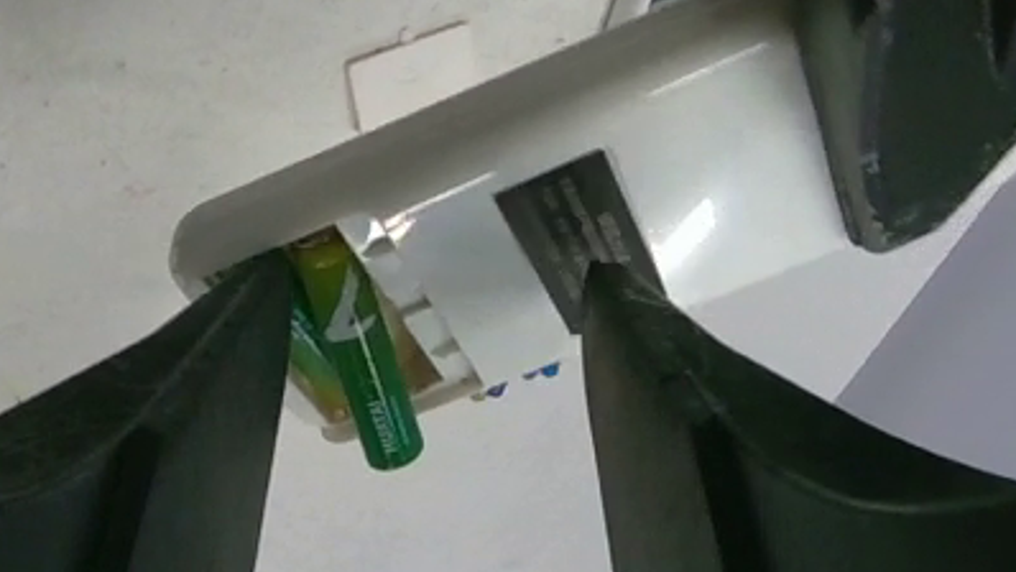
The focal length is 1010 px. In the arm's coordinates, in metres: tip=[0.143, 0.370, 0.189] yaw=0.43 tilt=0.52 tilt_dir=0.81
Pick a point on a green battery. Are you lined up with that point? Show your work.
Green battery: pixel (345, 317)
Where the gripper would land: (432, 273)
Offset right in the picture ≈ -0.013 m
Offset up in the picture ≈ -0.003 m
Picture right, in the arm's axes = (cos(yaw), sin(yaw)) = (cos(0.43), sin(0.43)) = (0.909, 0.417)
Picture up, in the arm's axes = (-sin(yaw), cos(yaw)) = (-0.417, 0.909)
Move = offset right × picture right + offset up × picture up = -0.013 × (0.909, 0.417) + (-0.003) × (-0.417, 0.909) = (-0.011, -0.008) m
Target = tip + move = (0.143, 0.370) + (-0.011, -0.008) = (0.132, 0.362) m
Length of the move = √((-0.011)² + (-0.008)²) = 0.014 m
Lined up (within 0.02 m)? 0.014 < 0.02, so yes
